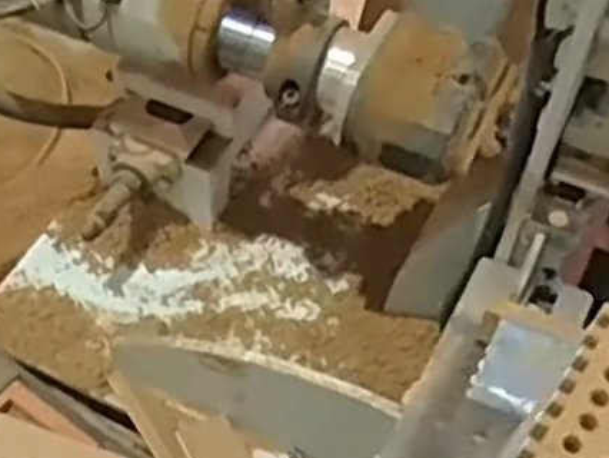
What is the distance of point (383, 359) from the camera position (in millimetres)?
863

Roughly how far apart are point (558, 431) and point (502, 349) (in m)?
0.228

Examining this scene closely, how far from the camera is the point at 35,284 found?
0.900 meters

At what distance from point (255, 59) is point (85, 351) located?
29.4 centimetres

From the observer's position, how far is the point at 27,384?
812 mm

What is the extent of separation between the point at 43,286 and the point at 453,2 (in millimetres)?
441

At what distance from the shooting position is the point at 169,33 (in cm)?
74.9

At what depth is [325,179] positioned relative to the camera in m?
0.990

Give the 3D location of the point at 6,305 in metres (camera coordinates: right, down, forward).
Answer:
(-0.269, 0.069, 0.876)

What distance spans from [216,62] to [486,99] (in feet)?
0.667

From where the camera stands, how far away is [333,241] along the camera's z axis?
3.108 feet

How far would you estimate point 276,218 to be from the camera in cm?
96.1

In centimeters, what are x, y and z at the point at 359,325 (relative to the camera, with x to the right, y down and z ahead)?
(4.8, 8.6, 88.7)

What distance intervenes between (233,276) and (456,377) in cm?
30.8

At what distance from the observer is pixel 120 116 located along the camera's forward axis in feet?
2.931

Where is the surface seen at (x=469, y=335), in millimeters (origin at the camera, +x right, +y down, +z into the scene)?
(110, 72, 684)

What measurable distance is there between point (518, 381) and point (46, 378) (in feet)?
1.391

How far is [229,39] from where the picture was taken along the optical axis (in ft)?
2.492
